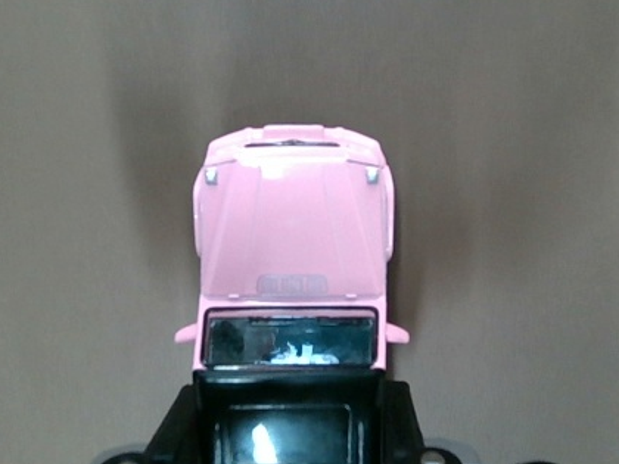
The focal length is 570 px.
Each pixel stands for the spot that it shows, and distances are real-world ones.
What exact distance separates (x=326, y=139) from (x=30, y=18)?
88 millimetres

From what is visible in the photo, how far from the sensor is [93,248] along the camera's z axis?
0.557 ft

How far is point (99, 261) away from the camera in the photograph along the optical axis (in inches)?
6.72

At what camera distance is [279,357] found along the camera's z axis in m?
0.138

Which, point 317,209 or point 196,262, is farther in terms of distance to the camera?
point 196,262

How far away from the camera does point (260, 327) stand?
140mm

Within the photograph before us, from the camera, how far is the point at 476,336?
170 millimetres

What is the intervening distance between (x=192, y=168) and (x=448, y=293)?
0.270 feet

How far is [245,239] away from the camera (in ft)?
0.464

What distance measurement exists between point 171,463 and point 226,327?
3.1 centimetres

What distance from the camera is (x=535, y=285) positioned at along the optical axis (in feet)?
0.540

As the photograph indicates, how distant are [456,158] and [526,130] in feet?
0.068

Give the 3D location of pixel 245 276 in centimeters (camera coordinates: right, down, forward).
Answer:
(-1.6, 1.1, 14.2)

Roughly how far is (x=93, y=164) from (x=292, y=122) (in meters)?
0.058

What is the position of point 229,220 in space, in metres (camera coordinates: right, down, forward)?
(-0.020, -0.003, 0.141)

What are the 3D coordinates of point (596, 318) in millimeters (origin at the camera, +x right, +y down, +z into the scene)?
(85, 26, 166)

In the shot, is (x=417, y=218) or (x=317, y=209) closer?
(x=317, y=209)

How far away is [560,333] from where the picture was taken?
16.8 centimetres

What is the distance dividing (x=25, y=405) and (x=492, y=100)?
16.8cm

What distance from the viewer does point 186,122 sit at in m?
0.159
